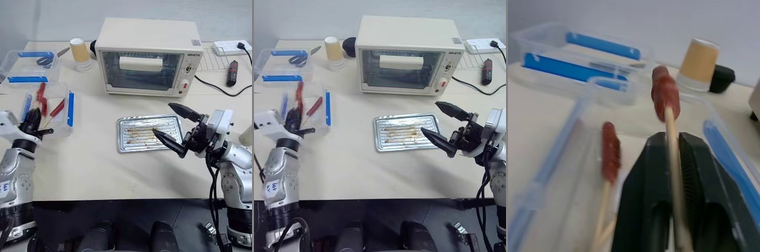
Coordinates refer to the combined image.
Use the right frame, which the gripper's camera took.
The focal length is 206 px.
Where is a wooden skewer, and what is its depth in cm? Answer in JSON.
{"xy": [671, 137], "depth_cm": 9.3}
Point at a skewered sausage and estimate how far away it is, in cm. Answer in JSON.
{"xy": [665, 99], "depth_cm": 12.2}
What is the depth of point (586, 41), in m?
0.460
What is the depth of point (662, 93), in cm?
12.5
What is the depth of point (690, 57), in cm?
42.2
